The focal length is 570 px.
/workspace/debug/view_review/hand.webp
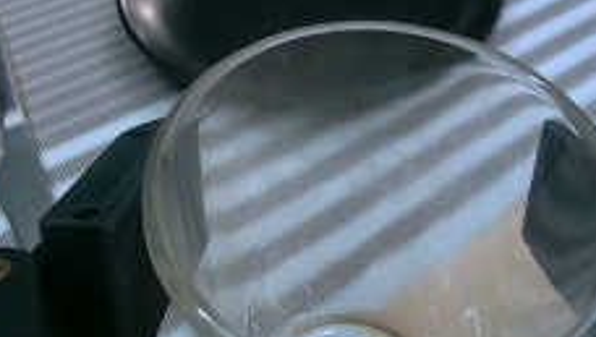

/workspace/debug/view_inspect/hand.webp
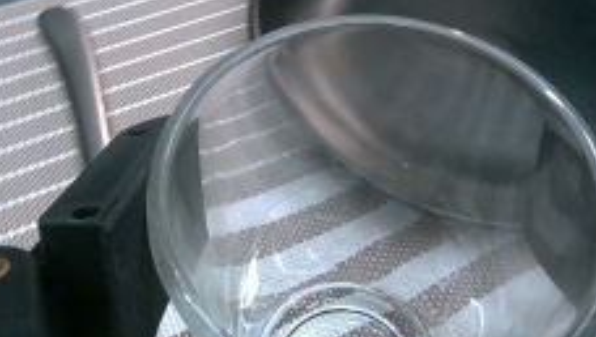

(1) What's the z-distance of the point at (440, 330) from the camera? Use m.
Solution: That's 0.146 metres.
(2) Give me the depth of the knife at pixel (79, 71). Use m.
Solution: About 0.237 metres.
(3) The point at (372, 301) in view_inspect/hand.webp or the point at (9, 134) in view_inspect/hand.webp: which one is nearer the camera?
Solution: The point at (372, 301) in view_inspect/hand.webp sits closer.
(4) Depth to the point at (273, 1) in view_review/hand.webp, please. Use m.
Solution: Around 0.328 metres.
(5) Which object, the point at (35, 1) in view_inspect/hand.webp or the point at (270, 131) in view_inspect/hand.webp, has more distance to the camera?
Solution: The point at (35, 1) in view_inspect/hand.webp is the more distant one.
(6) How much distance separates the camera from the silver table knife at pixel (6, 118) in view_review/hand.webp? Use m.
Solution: About 0.280 metres.
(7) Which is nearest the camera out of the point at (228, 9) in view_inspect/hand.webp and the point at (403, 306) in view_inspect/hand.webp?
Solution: The point at (403, 306) in view_inspect/hand.webp.
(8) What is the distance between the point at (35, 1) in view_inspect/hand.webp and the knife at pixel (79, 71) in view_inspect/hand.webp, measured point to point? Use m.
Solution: roughly 0.065 metres
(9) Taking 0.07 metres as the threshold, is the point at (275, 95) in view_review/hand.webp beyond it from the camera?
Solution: yes
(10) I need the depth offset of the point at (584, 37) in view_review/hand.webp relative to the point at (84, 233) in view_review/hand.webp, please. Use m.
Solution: It's 0.245 metres deeper.
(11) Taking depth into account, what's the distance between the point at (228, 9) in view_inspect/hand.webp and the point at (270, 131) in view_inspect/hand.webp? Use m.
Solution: Close to 0.175 metres.
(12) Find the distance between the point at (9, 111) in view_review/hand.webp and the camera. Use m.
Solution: Around 0.282 metres.
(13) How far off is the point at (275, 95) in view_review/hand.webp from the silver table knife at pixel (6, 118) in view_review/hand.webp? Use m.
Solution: Straight line: 0.226 metres.
